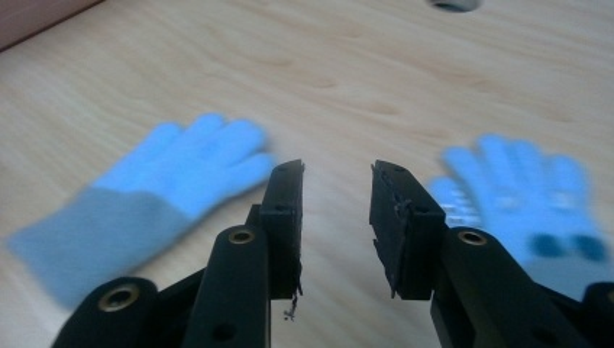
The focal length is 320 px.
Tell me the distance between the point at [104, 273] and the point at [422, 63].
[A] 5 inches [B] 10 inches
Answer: B
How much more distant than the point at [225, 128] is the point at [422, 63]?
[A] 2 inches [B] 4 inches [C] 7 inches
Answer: A
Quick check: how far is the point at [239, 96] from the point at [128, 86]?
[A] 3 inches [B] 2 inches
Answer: A
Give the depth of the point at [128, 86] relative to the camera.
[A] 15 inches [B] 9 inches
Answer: B
